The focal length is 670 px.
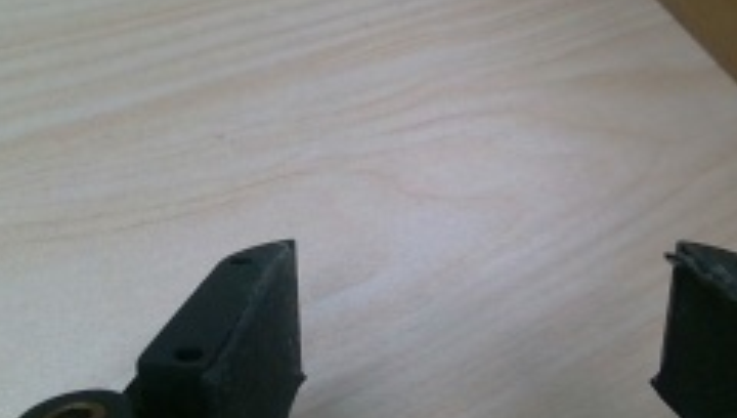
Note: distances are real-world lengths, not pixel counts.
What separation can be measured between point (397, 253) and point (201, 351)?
0.064 meters

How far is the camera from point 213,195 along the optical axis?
138mm

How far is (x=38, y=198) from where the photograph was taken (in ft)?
0.450

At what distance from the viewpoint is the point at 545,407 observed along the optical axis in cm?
11.1

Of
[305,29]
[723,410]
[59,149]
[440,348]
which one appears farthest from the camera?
[305,29]

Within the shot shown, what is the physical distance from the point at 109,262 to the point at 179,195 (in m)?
0.019

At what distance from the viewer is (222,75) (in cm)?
15.7

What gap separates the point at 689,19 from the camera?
0.531ft

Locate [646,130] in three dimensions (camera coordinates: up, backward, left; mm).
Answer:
(18, -147, -63)

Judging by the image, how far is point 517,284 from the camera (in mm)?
125

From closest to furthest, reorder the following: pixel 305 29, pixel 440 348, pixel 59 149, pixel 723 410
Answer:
pixel 723 410
pixel 440 348
pixel 59 149
pixel 305 29

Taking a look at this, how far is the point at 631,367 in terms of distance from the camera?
115 millimetres

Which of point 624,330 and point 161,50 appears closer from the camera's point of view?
point 624,330

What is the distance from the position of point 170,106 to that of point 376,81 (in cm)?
4.5

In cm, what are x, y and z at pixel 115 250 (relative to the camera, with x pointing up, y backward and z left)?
(-0.8, -13.0, 4.7)

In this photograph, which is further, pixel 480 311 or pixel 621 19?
pixel 621 19

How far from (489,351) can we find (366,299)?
25 millimetres

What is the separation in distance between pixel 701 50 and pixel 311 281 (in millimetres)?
113

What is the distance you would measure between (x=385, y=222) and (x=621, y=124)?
60mm

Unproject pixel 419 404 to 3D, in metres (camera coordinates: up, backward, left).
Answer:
(-0.033, -0.112, -0.009)

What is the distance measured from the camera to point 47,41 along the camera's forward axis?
0.163 meters

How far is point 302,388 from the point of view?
114 mm

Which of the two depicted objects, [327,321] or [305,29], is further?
[305,29]
